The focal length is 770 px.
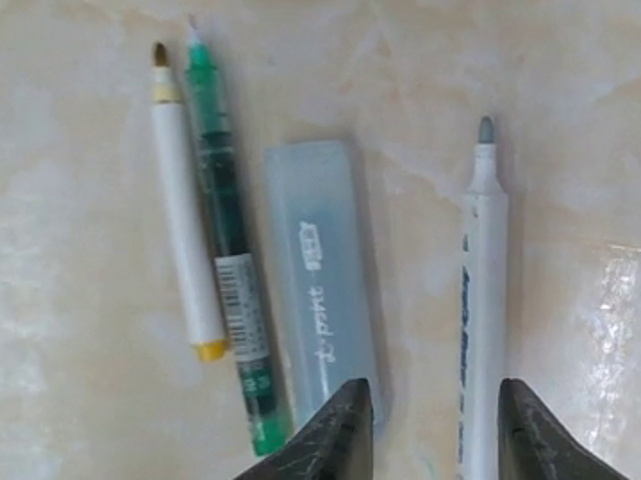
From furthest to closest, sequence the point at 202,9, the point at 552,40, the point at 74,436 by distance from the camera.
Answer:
the point at 74,436 → the point at 202,9 → the point at 552,40

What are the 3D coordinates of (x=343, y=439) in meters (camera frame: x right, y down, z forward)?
(0.003, 0.028, 0.106)

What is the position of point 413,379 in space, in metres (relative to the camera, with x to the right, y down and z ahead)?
(0.027, 0.040, 0.222)

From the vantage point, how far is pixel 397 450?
225mm

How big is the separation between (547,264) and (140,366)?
0.408ft

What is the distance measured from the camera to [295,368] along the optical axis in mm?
220

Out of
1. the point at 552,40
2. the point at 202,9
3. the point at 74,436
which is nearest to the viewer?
the point at 552,40

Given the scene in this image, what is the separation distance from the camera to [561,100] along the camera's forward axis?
204 millimetres

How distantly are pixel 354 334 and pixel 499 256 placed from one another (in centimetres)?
4.5

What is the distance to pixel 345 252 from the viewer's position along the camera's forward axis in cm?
21.1

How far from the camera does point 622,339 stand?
20.6 centimetres

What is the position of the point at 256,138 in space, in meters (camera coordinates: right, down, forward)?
(-0.017, -0.028, 0.226)

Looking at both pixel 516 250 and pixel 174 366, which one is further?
pixel 174 366

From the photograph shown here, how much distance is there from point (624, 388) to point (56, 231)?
0.17 meters

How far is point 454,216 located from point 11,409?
0.15 m

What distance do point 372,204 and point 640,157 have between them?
75mm

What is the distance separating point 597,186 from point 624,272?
0.03 meters

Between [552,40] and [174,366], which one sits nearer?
[552,40]

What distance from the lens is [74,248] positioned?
0.795 ft

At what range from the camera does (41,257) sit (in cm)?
24.5

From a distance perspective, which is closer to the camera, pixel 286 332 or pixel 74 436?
pixel 286 332

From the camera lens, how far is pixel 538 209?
209mm

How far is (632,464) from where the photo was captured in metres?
0.21
